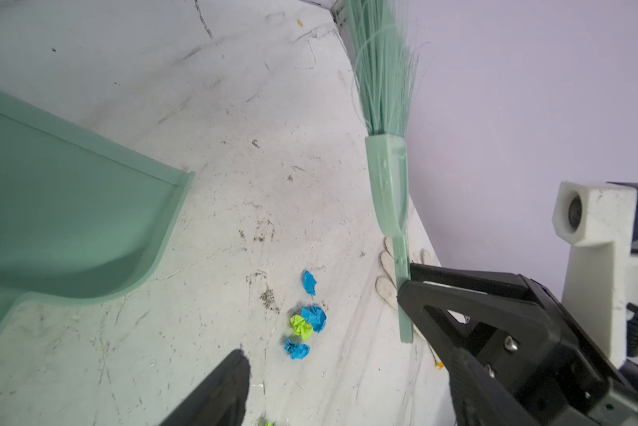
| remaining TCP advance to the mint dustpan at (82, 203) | 12cm |
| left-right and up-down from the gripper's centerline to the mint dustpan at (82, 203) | 20cm to the left / 0cm up |
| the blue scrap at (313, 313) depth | 30cm |
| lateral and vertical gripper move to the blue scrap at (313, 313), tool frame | 4cm to the left / 14cm down |
